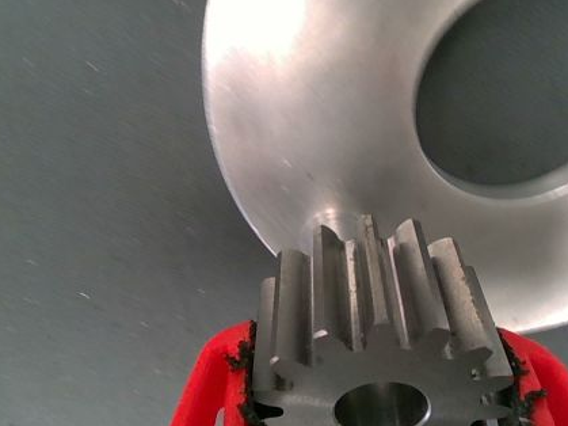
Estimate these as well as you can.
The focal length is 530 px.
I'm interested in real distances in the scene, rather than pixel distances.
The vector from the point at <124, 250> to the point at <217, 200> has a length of 3.0 cm.
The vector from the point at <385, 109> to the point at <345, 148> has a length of 1.2 cm.
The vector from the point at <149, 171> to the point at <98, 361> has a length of 6.8 cm.
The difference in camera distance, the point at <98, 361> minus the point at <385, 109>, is 4.6 cm.
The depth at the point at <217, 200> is 12.9 cm.
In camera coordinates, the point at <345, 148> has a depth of 11.8 cm.
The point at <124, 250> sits 13.9 cm from the camera.
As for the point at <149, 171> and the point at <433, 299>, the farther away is the point at <149, 171>.
